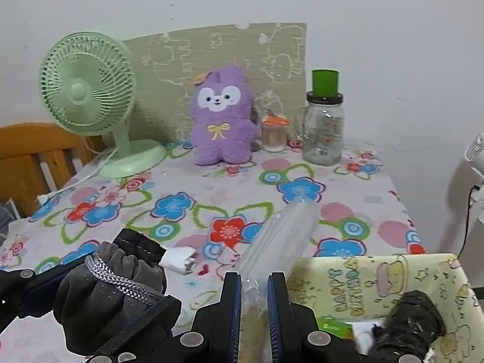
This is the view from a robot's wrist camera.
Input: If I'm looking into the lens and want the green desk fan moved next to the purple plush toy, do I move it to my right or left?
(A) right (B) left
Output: B
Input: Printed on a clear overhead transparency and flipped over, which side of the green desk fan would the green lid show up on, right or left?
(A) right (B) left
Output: B
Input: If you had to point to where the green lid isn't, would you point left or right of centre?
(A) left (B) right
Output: A
